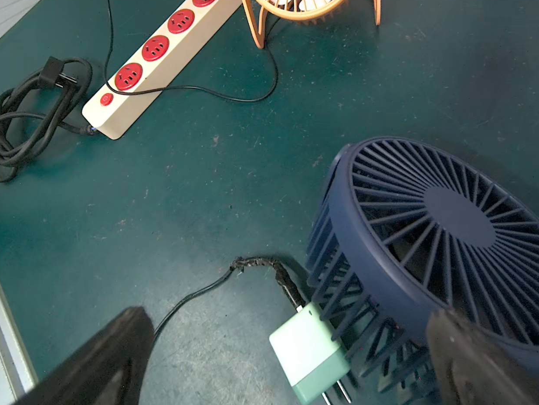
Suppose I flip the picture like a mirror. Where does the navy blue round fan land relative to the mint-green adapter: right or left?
left
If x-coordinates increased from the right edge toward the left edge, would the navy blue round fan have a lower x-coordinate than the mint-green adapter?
yes
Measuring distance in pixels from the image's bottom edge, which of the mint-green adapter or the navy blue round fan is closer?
the mint-green adapter
